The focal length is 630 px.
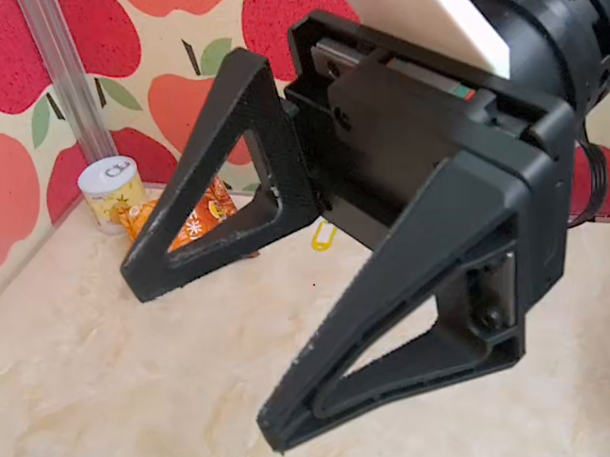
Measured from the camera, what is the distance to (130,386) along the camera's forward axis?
621 millimetres

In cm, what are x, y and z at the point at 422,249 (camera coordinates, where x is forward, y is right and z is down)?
(14.9, 2.7, 0.5)

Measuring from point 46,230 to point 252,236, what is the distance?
29.47 inches

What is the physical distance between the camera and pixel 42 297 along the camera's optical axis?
0.749 meters

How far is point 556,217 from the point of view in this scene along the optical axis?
0.166 metres

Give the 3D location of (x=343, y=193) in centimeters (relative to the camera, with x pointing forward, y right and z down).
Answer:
(22.5, 1.3, -1.1)

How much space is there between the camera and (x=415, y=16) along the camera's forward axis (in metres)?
0.173

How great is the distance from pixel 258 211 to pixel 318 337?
0.088m

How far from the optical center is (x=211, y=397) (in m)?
0.596

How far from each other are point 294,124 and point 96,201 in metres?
0.622

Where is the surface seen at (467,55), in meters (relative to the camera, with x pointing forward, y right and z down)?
(0.178, 0.044, -0.044)

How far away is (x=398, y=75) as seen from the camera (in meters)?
0.183

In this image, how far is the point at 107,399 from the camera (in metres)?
0.615

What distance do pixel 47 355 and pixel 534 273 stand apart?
621 millimetres

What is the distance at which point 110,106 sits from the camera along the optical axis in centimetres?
92.8

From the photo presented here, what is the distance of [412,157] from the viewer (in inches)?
7.13
